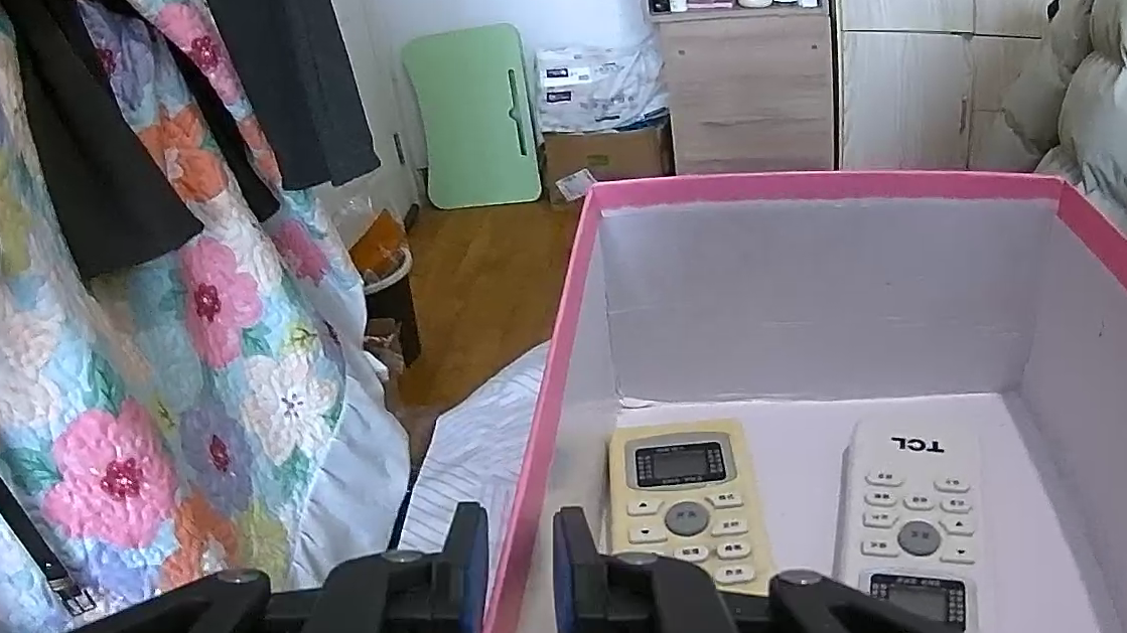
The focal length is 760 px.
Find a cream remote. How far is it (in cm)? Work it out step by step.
Position in the image: (683, 488)
Endpoints: (610, 511), (760, 506)
Size in pixels = sqrt((760 - 610)^2 + (511 - 506)^2) = 150 px
Actual size: about 5.5 cm
Distance = focal length * actual size / size in pixels = 760 * 5.5 / 150 = 27.9 cm
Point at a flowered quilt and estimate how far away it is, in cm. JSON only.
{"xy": [173, 383], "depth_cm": 85.1}
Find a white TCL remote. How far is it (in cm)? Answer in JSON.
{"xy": [911, 515], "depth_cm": 23.7}
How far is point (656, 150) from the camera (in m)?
2.073
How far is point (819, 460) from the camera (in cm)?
29.1
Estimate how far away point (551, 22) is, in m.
2.110
